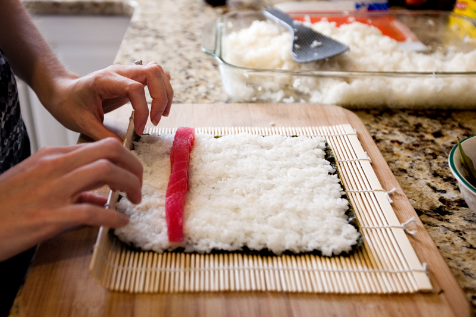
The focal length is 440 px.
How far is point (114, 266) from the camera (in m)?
0.354
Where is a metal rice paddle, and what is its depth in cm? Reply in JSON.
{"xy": [306, 39], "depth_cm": 63.2}
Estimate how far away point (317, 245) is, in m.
0.371
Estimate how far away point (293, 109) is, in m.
0.556
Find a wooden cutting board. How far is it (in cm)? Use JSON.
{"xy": [90, 300], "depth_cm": 34.1}
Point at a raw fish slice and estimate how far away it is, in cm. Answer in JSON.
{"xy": [178, 182], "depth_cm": 40.5}
